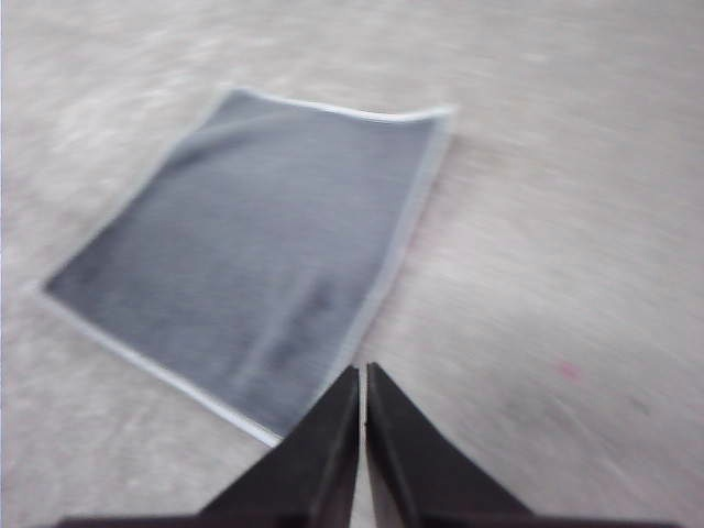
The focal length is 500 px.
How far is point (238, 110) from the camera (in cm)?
44.0
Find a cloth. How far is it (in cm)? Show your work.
Pixel: (259, 246)
Edges: (153, 374), (374, 113)
Apparent size = √((374 − 153)² + (374 − 113)²) = 342 px
Real size ≈ 25.7 cm
Depth = focal length × real size / apparent size = 500 × 25.7 / 342 = 37.6 cm
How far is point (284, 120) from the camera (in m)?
0.423
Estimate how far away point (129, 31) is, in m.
0.542
